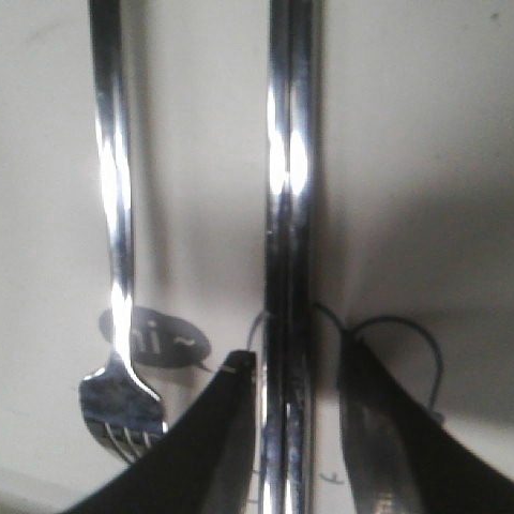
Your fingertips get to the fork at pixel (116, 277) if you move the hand 5 centimeters left, 2 centimeters up and 2 centimeters forward.
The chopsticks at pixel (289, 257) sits 3 centimeters from the gripper's fingertips.
